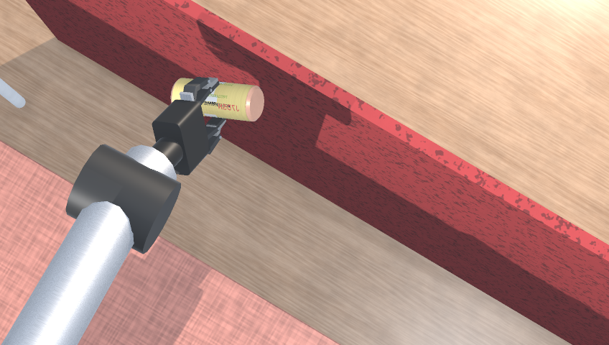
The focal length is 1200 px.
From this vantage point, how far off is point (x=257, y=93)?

~5.7 feet

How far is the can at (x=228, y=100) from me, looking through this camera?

~5.7 feet

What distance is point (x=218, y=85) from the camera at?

~5.8 feet

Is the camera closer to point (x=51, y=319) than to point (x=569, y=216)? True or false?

True

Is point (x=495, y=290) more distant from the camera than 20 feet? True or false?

False

